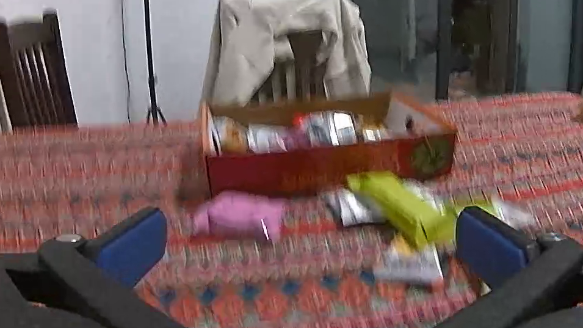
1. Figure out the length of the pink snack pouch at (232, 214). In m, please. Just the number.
0.091
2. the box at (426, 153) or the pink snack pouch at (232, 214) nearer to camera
pink snack pouch
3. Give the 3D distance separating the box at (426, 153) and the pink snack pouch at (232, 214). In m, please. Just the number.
0.255
